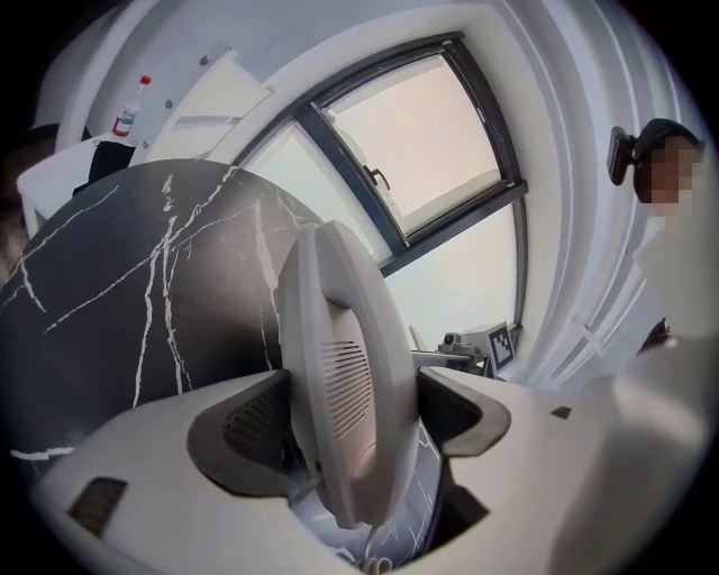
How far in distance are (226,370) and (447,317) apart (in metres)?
1.60

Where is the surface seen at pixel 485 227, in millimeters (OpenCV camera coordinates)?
(842, -400, 926)

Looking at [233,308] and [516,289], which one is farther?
[516,289]

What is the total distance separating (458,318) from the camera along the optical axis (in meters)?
1.44

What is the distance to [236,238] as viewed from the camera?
0.547 feet

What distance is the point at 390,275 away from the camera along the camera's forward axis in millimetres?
1073

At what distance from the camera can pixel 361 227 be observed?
900 mm

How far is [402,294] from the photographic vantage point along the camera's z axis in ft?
3.93

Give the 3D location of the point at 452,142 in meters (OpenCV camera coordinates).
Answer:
(0.488, -0.758, 0.648)

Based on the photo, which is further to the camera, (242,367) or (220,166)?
(220,166)

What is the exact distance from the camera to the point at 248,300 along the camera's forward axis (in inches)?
5.77

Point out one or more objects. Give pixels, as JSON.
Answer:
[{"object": "handset", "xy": [344, 382]}]

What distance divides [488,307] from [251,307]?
73.17 inches

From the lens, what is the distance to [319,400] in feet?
0.30

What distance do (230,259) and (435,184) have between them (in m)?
1.00

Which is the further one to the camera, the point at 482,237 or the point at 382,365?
the point at 482,237

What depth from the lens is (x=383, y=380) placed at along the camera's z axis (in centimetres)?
8.5

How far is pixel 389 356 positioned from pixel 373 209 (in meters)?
0.85
